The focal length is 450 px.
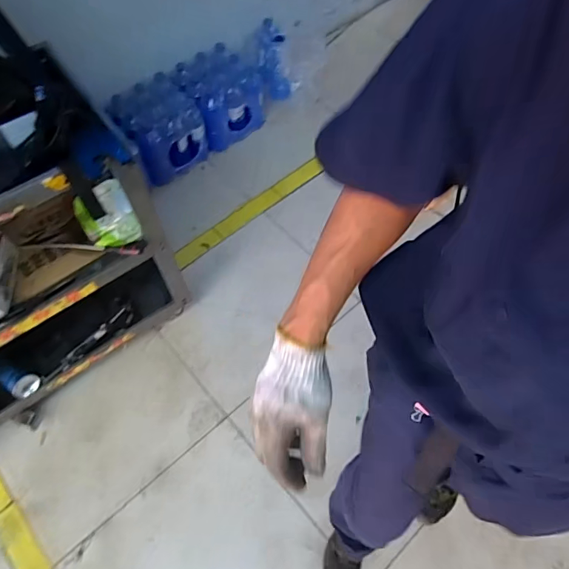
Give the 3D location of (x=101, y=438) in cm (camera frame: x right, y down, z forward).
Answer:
(-56.0, 47.2, 137.6)

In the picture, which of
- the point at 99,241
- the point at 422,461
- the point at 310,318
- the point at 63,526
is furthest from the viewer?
the point at 63,526

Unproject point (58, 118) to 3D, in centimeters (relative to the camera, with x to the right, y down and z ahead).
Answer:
(-41.7, -30.6, 83.1)

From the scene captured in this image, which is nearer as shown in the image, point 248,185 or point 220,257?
point 220,257

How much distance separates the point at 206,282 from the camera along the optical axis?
5.273 ft

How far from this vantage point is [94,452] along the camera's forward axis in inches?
53.33

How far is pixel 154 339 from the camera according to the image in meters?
1.511

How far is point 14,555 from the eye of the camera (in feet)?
3.980

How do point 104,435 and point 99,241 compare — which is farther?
point 104,435

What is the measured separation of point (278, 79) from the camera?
1.989 meters

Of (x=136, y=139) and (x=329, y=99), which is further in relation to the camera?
(x=329, y=99)

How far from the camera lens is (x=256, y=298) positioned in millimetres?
1604

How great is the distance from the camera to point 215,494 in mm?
1264

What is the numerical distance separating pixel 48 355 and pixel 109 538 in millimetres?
531

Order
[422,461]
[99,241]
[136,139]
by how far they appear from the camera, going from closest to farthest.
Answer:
[422,461]
[99,241]
[136,139]

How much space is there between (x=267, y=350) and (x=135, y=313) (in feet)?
1.459

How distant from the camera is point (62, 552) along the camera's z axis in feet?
3.973

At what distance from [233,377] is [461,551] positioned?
79.6 centimetres

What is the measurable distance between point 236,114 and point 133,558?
1621mm

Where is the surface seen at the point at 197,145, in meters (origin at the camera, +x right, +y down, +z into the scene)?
(-0.352, -0.561, 1.821)

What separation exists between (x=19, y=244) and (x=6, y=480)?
686mm

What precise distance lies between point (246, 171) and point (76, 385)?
43.42 inches

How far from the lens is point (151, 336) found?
1514mm
